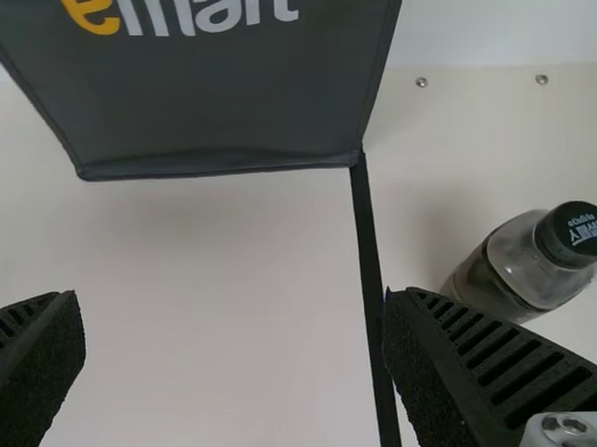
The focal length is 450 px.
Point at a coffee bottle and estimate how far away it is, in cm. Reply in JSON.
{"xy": [525, 265], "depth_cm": 29.3}
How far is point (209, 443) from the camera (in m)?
0.378
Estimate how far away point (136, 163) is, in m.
0.452
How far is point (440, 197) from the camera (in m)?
0.461
